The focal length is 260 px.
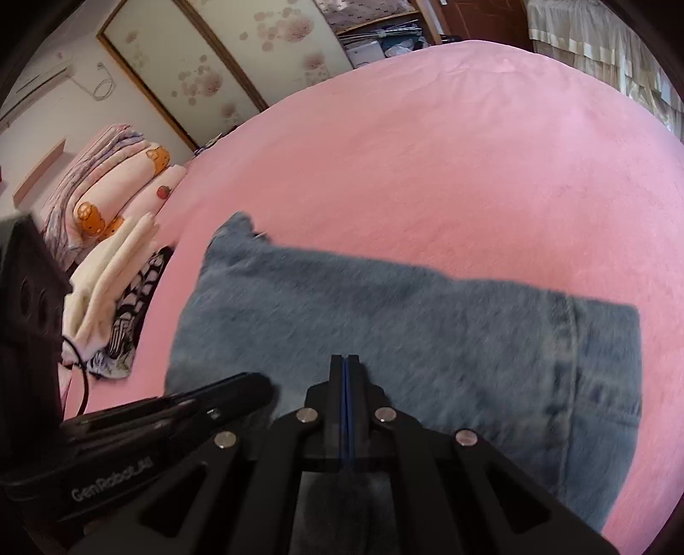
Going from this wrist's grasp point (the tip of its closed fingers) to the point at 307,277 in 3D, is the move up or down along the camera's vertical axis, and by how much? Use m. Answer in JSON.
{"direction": "up", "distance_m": 0.046}

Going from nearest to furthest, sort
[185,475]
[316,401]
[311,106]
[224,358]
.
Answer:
[185,475]
[316,401]
[224,358]
[311,106]

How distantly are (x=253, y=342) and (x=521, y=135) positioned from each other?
0.318 metres

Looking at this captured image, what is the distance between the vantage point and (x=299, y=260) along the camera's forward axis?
0.163 metres

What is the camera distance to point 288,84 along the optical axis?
139.2cm

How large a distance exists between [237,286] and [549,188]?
256 mm

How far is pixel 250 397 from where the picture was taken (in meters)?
0.118

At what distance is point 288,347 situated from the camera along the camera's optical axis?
140 millimetres

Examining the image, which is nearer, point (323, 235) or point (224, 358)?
point (224, 358)

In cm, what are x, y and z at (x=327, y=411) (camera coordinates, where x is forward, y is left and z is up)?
(8.0, 0.5, -3.9)

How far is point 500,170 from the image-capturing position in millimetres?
182

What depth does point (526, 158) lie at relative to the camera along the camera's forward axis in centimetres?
17.6

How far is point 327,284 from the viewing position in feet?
0.493

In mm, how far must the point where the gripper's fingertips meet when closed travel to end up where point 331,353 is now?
9

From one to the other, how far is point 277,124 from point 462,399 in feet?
2.722

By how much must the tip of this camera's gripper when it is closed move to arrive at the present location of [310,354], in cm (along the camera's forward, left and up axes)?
(0.5, 1.8, 0.5)

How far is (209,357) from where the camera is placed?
0.490ft

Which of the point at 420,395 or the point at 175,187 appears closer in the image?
the point at 420,395

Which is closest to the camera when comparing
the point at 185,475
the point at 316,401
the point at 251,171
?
the point at 185,475

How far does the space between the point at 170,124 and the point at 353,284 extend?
2521mm

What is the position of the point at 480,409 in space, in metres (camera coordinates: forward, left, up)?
(0.091, -0.057, -0.048)

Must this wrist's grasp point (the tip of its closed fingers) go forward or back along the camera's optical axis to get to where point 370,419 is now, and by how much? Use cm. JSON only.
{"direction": "back", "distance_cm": 5.3}

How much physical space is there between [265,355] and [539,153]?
0.950 ft

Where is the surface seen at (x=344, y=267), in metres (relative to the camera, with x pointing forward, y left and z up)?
(0.151, -0.001, 0.015)

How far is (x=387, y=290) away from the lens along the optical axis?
136 mm

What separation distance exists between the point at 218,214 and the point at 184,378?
1.173 feet

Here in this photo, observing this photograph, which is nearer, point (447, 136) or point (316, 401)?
point (316, 401)
